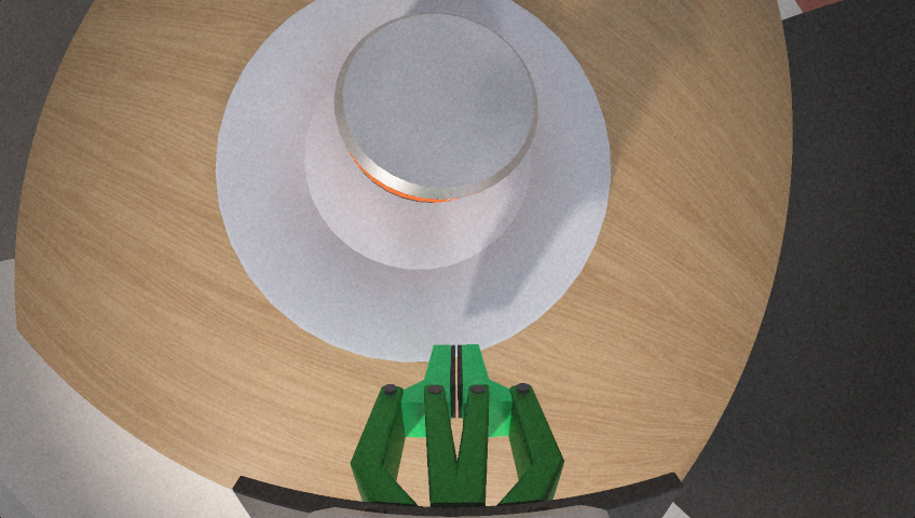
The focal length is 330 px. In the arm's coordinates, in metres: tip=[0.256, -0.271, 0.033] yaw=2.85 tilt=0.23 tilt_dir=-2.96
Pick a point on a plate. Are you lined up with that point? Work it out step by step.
Plate: pixel (384, 243)
Spot straight below the gripper: (450, 349)
Gap right in the picture ≈ -0.029 m
Gap up in the picture ≈ 0.051 m
Picture right, in the arm's axes = (cos(yaw), sin(yaw)) = (cos(2.85), sin(2.85)) = (-0.958, 0.287)
Picture up, in the arm's axes = (-sin(yaw), cos(yaw)) = (-0.287, -0.958)
Move = gap right × picture right + gap up × picture up = -0.029 × (-0.958, 0.287) + 0.051 × (-0.287, -0.958) = (0.013, -0.057) m
Goal = tip + move = (0.256, -0.271) + (0.013, -0.057) = (0.269, -0.328) m
Length of the move = √(0.013² + (-0.057)²) = 0.058 m
Lined up (within 0.02 m)? 0.058 ≥ 0.02, so no
